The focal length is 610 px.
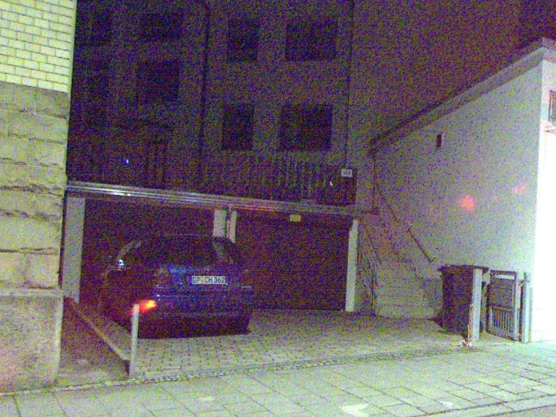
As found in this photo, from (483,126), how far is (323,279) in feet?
16.4

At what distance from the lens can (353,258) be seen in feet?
44.8

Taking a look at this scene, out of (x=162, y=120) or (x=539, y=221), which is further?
(x=162, y=120)

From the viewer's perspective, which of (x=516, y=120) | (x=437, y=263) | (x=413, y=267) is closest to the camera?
(x=516, y=120)

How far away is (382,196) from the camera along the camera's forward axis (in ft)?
50.8

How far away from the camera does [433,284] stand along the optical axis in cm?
1195

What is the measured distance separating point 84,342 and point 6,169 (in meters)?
2.80

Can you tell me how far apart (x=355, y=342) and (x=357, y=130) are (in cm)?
1046

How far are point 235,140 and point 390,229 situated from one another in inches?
267

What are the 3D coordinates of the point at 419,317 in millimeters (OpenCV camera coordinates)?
(2590, 1903, 10787)

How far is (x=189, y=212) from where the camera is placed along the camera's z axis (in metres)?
12.9

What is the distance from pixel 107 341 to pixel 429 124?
8.08 meters

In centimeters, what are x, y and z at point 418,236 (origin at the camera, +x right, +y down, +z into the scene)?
(305, 58, 1282)

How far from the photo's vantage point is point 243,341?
26.3ft

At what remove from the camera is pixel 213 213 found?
13.0 meters

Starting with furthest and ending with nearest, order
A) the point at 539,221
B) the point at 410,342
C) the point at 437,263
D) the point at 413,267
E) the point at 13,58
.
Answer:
the point at 413,267 > the point at 437,263 > the point at 539,221 > the point at 410,342 > the point at 13,58

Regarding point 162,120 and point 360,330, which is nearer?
point 360,330

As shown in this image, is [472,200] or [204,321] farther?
[472,200]

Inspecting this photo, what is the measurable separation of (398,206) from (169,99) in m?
8.96

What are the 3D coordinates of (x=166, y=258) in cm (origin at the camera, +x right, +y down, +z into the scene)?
(-145, 64, 813)

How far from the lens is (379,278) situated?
12817mm

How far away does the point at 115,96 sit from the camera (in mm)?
20468

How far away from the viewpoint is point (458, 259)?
10892 mm
